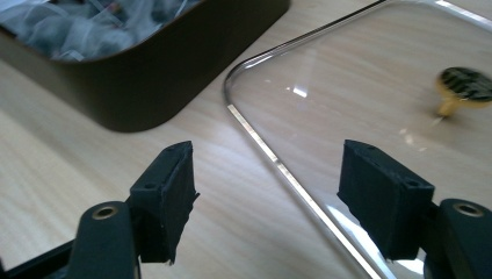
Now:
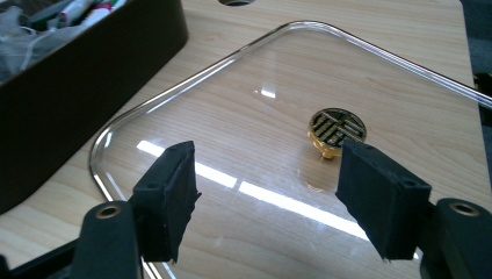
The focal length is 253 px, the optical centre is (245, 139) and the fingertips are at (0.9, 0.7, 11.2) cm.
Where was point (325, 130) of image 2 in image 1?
[455, 85]
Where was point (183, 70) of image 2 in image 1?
[291, 30]
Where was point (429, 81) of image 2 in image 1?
out of view
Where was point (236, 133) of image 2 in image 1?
[349, 87]
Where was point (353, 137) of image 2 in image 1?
[481, 93]
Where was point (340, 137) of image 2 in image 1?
[470, 92]
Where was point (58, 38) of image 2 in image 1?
out of view
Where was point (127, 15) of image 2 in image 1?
out of view
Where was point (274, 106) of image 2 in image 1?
[384, 68]
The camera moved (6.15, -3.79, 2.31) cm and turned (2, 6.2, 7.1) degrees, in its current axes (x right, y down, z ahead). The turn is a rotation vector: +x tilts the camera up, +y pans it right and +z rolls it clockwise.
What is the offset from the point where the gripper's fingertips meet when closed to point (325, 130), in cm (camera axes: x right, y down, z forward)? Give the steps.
Match in image 1: (455, 85)
Lens distortion: small
With the camera's turn undone = (455, 85) rotated by (-2, -6.2, -7.1) degrees = (404, 76)
Parallax in x = 404 - 325 = 79 px
Pixels from centre = 404 - 245 = 159 px
Depth = (focal length · move right - pixels from centre · move ahead) / parallax = (253 · 6.15 - 159 · 2.31) / 79 = (1555.95 - 367.29) / 79 = 1188.66 / 79 = 15.0 cm
Right of the camera = (x - centre x) · depth / focal length = (325 - 245) · 15.0 / 253 = 4.7 cm
Down from the camera = (y - centre y) · depth / focal length = (130 - 139) · 15.0 / 253 = -0.5 cm
Offset = (right, down, depth) - fingertips = (4.7, -0.5, 15.0) - (0.9, 0.7, 11.2) = (3.8, -1.2, 3.8) cm
Between the fingers? no
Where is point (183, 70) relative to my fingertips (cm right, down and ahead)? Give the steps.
Match in image 1: (291, 30)
Lens distortion: small
With the camera's turn undone = (291, 30) rotated by (-2, -6.2, -7.1) degrees = (250, 38)
Parallax in x = 250 - 183 = 67 px
Pixels from centre = 250 - 245 = 5 px
Depth = (focal length · move right - pixels from centre · move ahead) / parallax = (253 · 6.15 - 5 · 2.31) / 67 = (1555.95 - 11.55) / 67 = 1544.4 / 67 = 23.1 cm
Right of the camera = (x - centre x) · depth / focal length = (183 - 245) · 23.1 / 253 = -5.7 cm
Down from the camera = (y - centre y) · depth / focal length = (70 - 139) · 23.1 / 253 = -6.3 cm
Offset = (right, down, depth) - fingertips = (-5.7, -6.3, 23.1) - (0.9, 0.7, 11.2) = (-6.6, -7.0, 11.9) cm
Between the fingers? no
